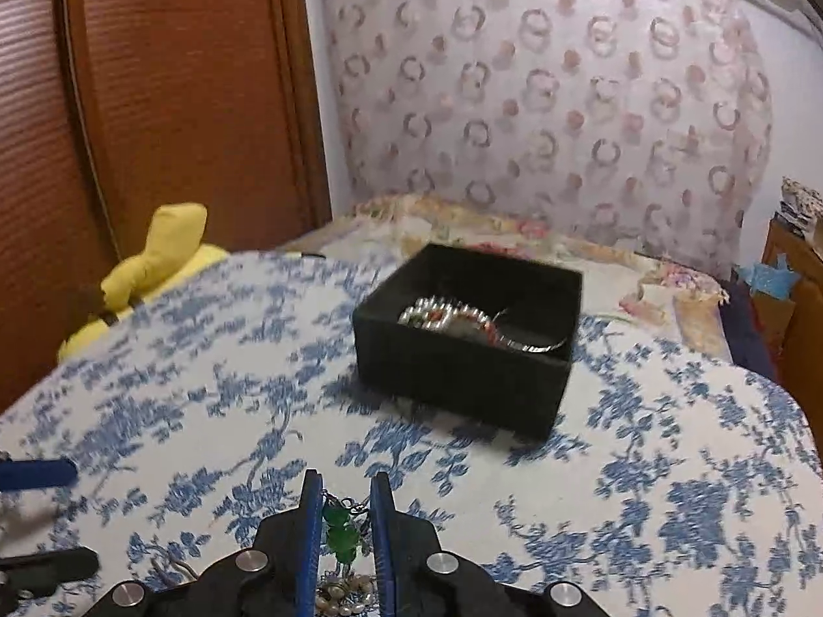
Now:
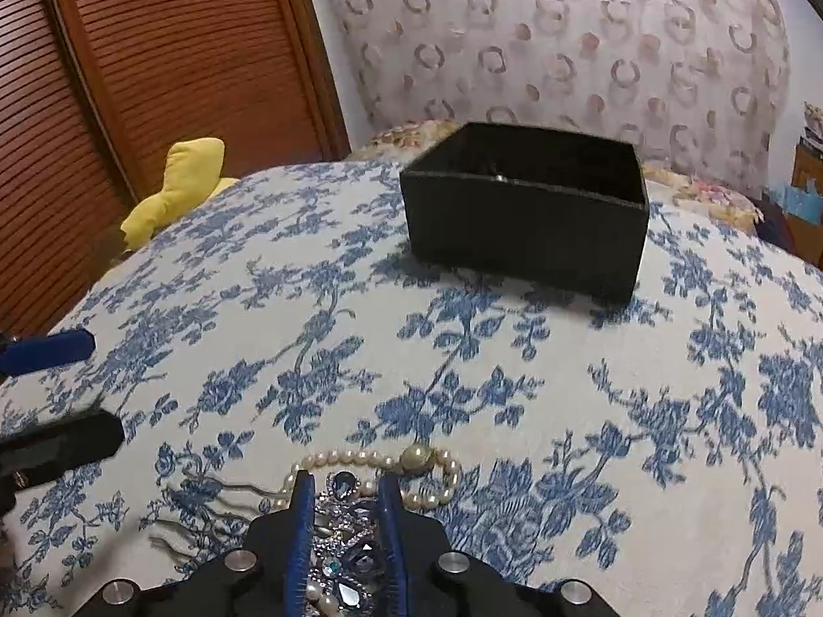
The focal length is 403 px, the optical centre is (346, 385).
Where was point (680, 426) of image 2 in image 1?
[572, 557]
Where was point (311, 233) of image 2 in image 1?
[274, 341]
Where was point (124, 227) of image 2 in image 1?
[104, 286]
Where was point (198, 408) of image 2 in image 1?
[164, 506]
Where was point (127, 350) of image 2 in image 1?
[103, 435]
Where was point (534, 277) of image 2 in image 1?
[464, 412]
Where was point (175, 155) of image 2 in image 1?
[160, 218]
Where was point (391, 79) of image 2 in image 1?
[377, 147]
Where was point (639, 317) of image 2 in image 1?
[556, 452]
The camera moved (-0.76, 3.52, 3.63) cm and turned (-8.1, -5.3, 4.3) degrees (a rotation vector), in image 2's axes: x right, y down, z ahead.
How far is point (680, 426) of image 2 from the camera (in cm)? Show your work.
Match in image 1: (572, 557)
Lens distortion: too large to triangulate
Depth ≈ 12.1 cm
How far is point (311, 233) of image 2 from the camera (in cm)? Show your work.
Match in image 1: (274, 341)
Lens distortion: too large to triangulate
Depth ≈ 28.4 cm
